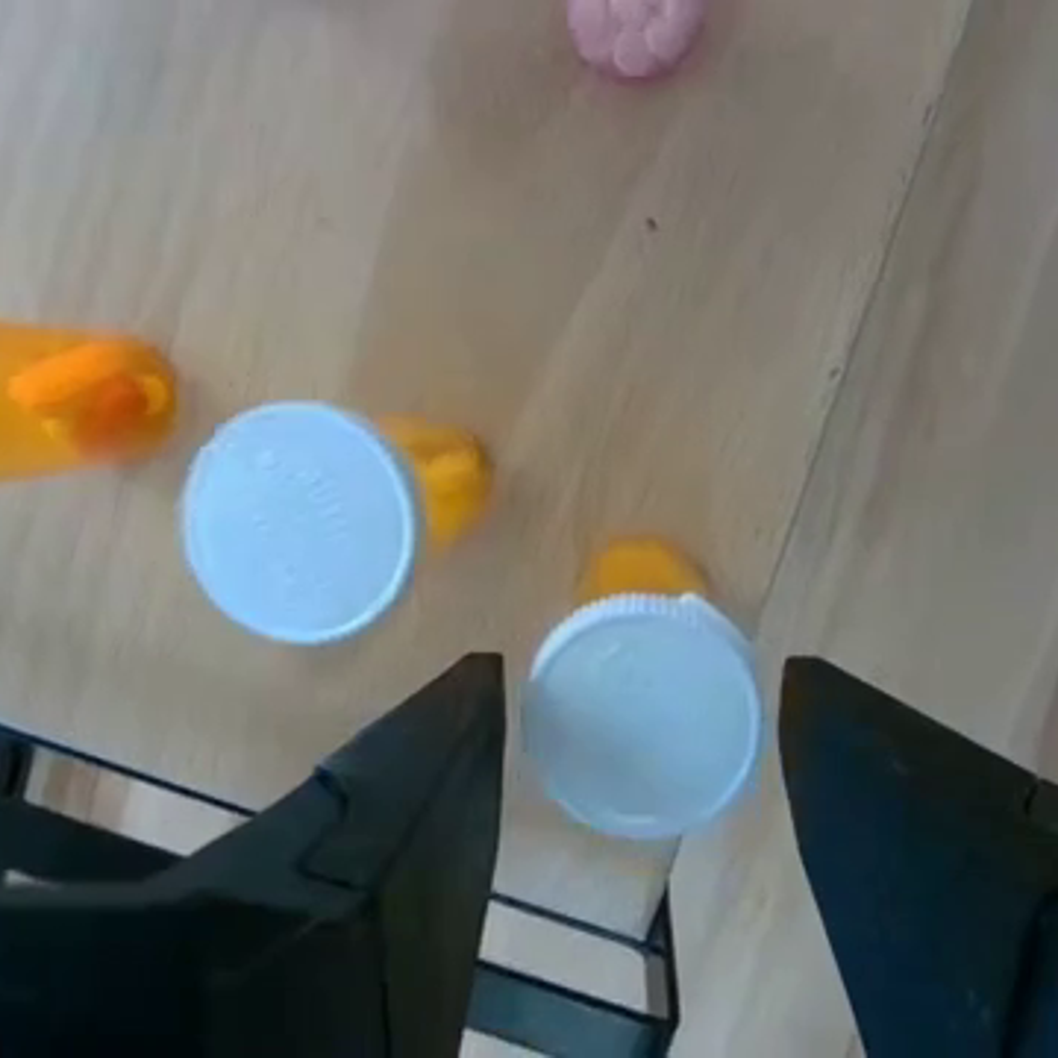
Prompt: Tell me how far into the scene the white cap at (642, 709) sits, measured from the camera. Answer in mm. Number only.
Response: 98

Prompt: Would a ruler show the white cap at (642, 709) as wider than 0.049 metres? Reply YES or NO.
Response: NO.

